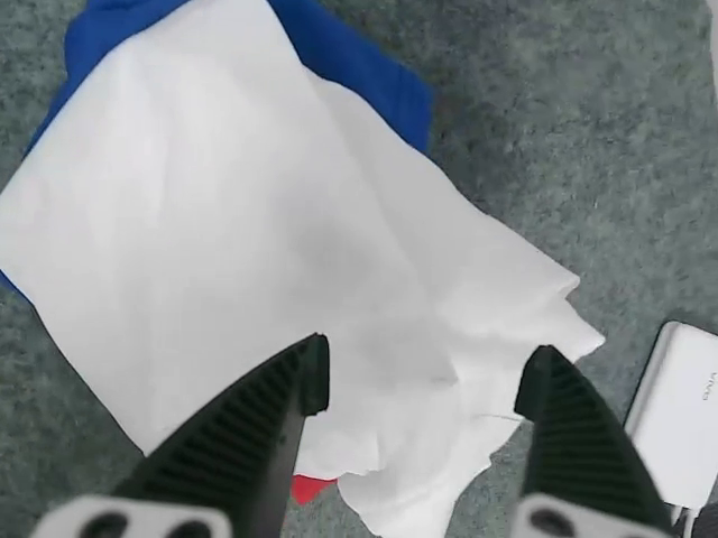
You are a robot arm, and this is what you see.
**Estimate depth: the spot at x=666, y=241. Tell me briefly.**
In this image, the depth of the spot at x=666, y=241 is roughly 12.1 in.

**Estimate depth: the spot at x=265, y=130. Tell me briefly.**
In this image, the depth of the spot at x=265, y=130 is roughly 6.5 in.

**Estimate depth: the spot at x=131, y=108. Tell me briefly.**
In this image, the depth of the spot at x=131, y=108 is roughly 6.3 in.

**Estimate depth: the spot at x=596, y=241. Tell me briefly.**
In this image, the depth of the spot at x=596, y=241 is roughly 11.5 in.

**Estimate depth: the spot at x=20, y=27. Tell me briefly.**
In this image, the depth of the spot at x=20, y=27 is roughly 8.3 in.

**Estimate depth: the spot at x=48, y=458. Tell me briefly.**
In this image, the depth of the spot at x=48, y=458 is roughly 9.0 in.

